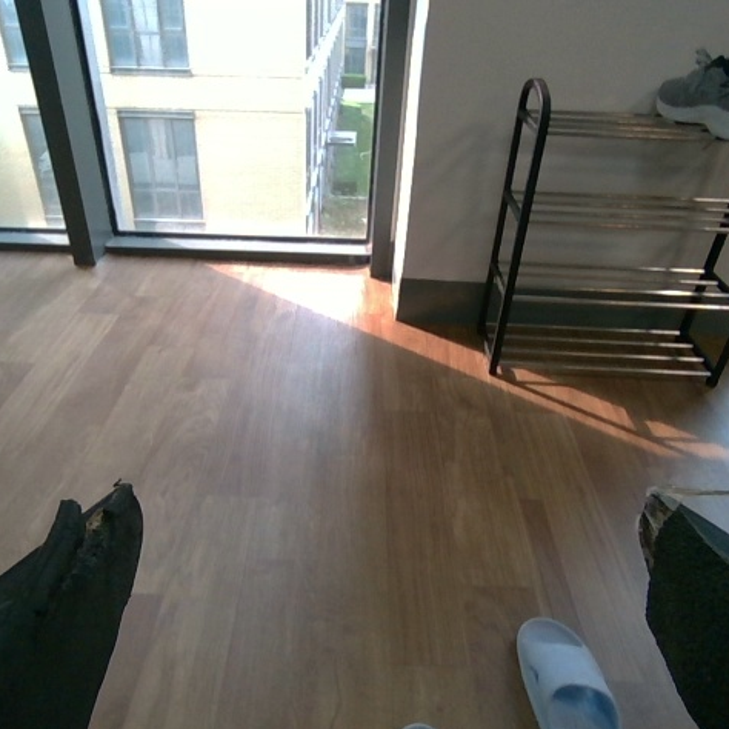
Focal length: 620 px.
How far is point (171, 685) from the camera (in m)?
0.68
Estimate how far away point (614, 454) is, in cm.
99.1
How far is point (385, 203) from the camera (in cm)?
145.5
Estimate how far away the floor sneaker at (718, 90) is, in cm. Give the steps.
Physical size ~ 11.6 cm
Edge pixels: (714, 134), (722, 58)
Apparent size = sqrt((722 - 714)**2 + (134 - 58)**2) = 76 px
Depth = focal length * physical size / apparent size = 620 * 11.6 / 76 = 94.6 cm
